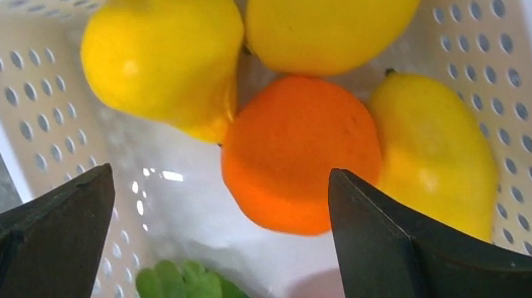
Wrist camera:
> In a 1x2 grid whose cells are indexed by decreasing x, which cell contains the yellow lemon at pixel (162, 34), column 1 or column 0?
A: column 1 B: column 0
A
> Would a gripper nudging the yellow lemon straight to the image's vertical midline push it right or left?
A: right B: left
A
